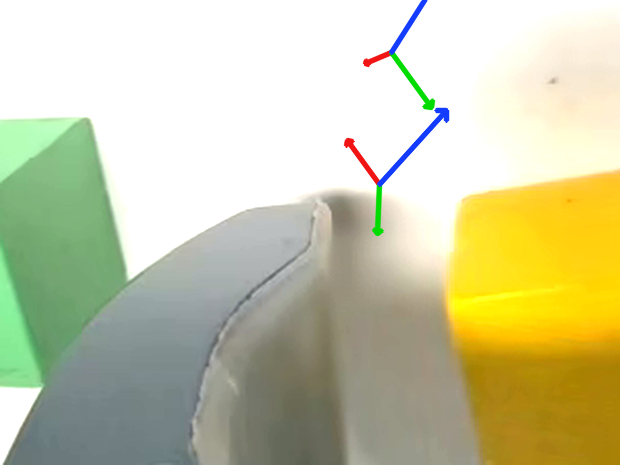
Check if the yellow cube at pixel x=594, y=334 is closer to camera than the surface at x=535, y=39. yes
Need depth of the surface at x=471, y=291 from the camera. Approximately 121 mm.
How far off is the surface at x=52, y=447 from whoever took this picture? Close to 79 mm.
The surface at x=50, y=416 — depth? Approximately 83 mm.
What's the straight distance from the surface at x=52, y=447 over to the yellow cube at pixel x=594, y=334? Roughly 79 mm in a straight line.
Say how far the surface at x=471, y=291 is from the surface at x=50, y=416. Estimated: 65 mm.
